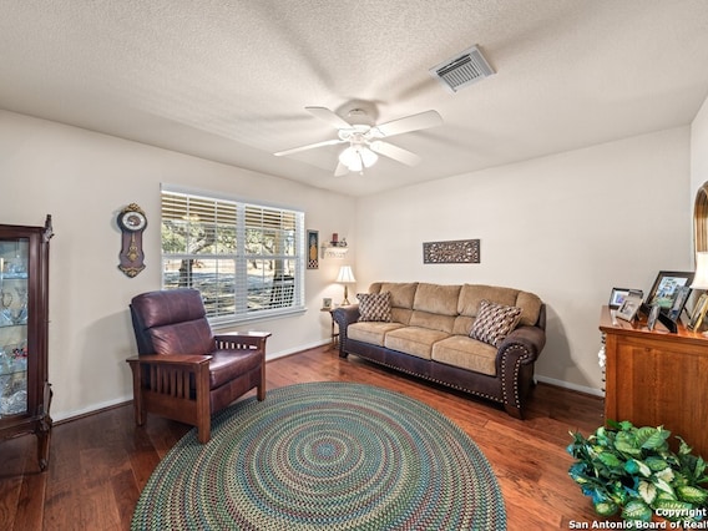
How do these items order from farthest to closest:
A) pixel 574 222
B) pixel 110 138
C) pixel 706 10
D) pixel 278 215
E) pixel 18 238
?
pixel 278 215
pixel 574 222
pixel 110 138
pixel 18 238
pixel 706 10

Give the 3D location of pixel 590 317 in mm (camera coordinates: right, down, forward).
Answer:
(2307, 508, 3063)

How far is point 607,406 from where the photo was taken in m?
1.86

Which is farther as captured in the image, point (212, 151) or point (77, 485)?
point (212, 151)

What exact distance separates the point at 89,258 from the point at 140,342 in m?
0.88

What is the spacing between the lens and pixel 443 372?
3009 millimetres

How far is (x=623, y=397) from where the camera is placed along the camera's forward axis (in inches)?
71.3

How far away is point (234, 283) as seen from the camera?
3.55 meters

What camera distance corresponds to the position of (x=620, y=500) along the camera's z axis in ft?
4.82

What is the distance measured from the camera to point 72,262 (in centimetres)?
238

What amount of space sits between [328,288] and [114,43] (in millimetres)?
3608

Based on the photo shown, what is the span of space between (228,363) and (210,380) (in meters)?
0.22

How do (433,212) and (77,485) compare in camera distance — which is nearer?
(77,485)

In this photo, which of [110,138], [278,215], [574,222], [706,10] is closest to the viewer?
[706,10]

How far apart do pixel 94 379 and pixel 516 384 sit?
361cm

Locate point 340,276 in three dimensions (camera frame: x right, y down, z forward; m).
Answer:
(-0.22, 0.16, 4.64)

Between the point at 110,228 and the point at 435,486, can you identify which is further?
the point at 110,228

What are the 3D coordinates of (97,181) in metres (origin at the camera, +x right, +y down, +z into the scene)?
(-2.25, -0.74, 2.50)

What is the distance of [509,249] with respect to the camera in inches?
140

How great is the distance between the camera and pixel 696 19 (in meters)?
1.47

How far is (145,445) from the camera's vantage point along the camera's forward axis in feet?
6.76

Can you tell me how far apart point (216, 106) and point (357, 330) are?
9.16ft

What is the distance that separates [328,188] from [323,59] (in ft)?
9.53
